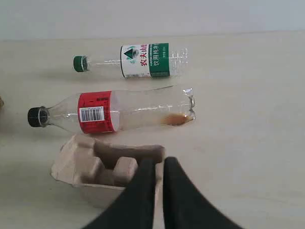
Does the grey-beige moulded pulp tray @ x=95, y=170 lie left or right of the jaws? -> left
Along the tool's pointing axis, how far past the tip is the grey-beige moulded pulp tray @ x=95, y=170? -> about 0.142 metres
